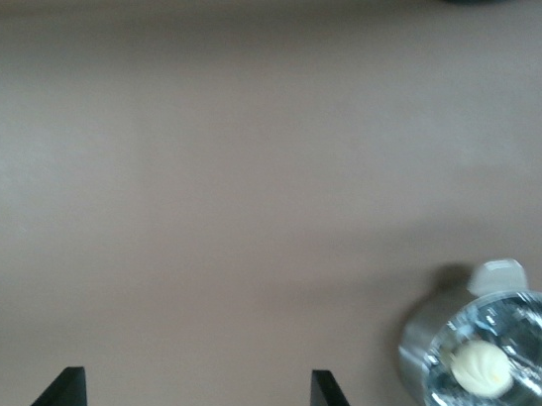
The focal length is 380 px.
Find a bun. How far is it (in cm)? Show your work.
Position in the image: (482, 367)
Edges: (463, 387), (501, 350)
Size in pixels = √((501 - 463)² + (387 - 350)²) = 53 px
True size ≈ 7.9 cm
Distance = focal length · true size / size in pixels = 380 · 7.9 / 53 = 56.6 cm
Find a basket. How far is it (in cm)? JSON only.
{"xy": [414, 355], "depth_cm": 54.6}
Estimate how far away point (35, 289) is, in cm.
56.9
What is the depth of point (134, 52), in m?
0.525
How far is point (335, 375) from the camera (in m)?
0.600
